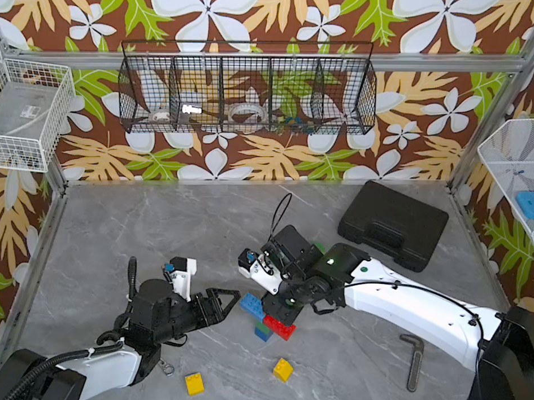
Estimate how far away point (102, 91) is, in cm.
103.2
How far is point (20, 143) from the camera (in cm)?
77.4
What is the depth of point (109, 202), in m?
1.194
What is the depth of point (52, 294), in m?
0.999
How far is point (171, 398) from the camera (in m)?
0.848
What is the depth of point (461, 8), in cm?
87.5
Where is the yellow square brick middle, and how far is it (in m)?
(283, 369), 0.868 m
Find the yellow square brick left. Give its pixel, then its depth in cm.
(195, 382), 84.6 cm
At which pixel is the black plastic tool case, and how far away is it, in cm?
(380, 214), 110.4 cm
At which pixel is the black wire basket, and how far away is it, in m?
(328, 88), 0.990 m
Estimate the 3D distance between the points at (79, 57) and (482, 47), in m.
0.922
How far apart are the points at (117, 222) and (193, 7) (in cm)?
57.8
